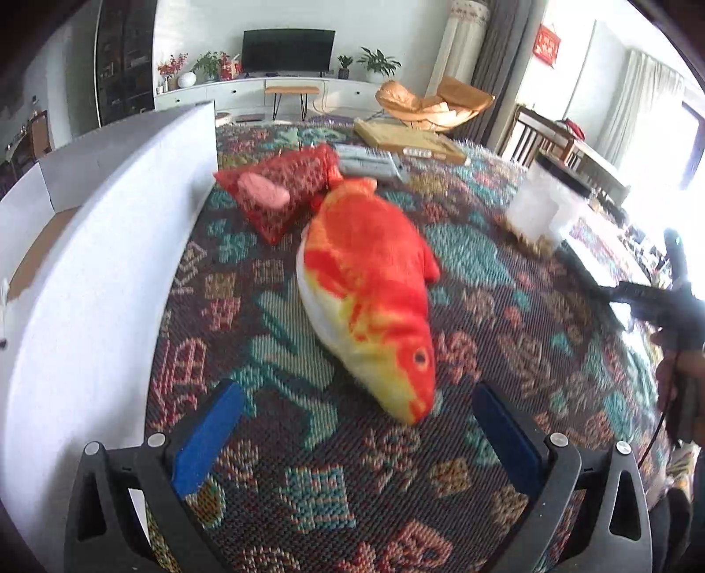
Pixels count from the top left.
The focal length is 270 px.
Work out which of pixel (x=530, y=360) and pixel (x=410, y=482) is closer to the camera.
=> pixel (x=410, y=482)
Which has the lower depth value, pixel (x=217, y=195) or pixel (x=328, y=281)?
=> pixel (x=328, y=281)
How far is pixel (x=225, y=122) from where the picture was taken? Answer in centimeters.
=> 181
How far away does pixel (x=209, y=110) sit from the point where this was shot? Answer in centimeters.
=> 19
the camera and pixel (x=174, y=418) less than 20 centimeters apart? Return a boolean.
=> True
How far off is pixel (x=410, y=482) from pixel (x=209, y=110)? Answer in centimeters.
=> 35
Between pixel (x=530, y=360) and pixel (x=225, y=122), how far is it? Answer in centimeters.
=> 265
